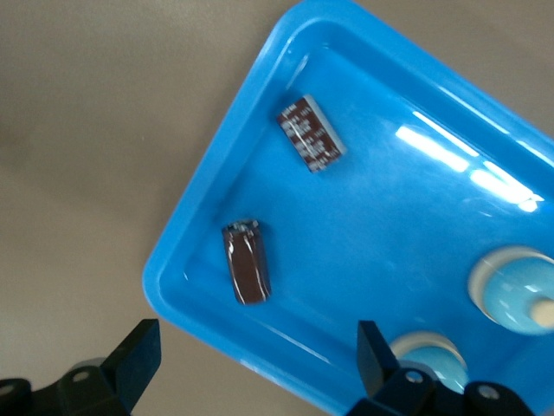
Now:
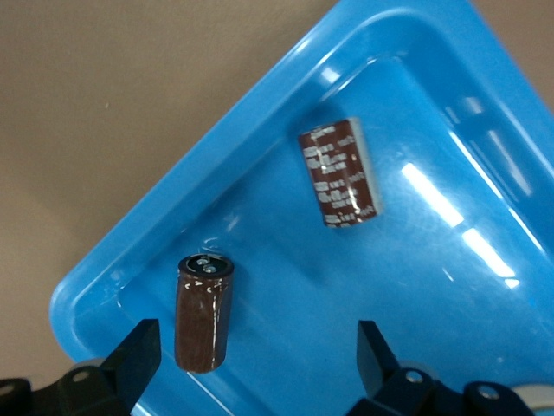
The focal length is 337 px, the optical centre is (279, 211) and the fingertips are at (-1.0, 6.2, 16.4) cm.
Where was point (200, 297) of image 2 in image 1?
[241, 247]
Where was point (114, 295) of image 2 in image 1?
[182, 272]
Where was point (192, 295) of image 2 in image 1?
[235, 247]
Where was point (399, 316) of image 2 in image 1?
[387, 225]
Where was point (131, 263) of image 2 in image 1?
[188, 242]
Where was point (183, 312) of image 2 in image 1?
[233, 261]
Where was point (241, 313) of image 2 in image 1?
[274, 259]
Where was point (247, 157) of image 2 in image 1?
[246, 143]
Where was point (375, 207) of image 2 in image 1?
[338, 149]
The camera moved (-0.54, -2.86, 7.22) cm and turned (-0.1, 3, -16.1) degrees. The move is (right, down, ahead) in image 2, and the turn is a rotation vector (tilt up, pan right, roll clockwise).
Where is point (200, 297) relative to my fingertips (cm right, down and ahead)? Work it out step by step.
Same point in image 1: (241, 247)
Lens distortion: small
Without the rotation = (241, 247) rotated by (0.1, -3, 16.1) degrees = (215, 232)
Shift in y = 232 - 297 = -65 px
Pixels from centre = 232 - 211 = 21 px
Depth = (focal length * move down - pixels from centre * move ahead) / shift = (337 * (-2.86) - 21 * 7.22) / (-65) = (-963.82 - 151.62) / (-65) = -1115.44 / (-65) = 17.2 cm
Right of the camera = (x - centre x) * depth / focal length = (200 - 279) * 17.2 / 337 = -4.0 cm
Down from the camera = (y - centre y) * depth / focal length = (297 - 211) * 17.2 / 337 = 4.4 cm
Offset = (right, down, depth) - fingertips = (-4.0, 4.4, 17.2) - (-1.0, 6.2, 16.4) = (-3.0, -1.8, 0.8) cm
Between the fingers? maybe
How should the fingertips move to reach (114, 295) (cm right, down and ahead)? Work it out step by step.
Same point in image 1: (182, 272)
Lens distortion: small
Without the rotation = (182, 272) rotated by (0.1, -3, 16.1) degrees = (149, 240)
Shift in y = 240 - 295 = -55 px
Pixels from centre = 240 - 211 = 29 px
Depth = (focal length * move down - pixels from centre * move ahead) / shift = (337 * (-2.86) - 29 * 7.22) / (-55) = (-963.82 - 209.38) / (-55) = -1173.2 / (-55) = 21.3 cm
Right of the camera = (x - centre x) * depth / focal length = (114 - 279) * 21.3 / 337 = -10.4 cm
Down from the camera = (y - centre y) * depth / focal length = (295 - 211) * 21.3 / 337 = 5.3 cm
Offset = (right, down, depth) - fingertips = (-10.4, 5.3, 21.3) - (-1.0, 6.2, 16.4) = (-9.4, -0.9, 4.9) cm
Between the fingers? no
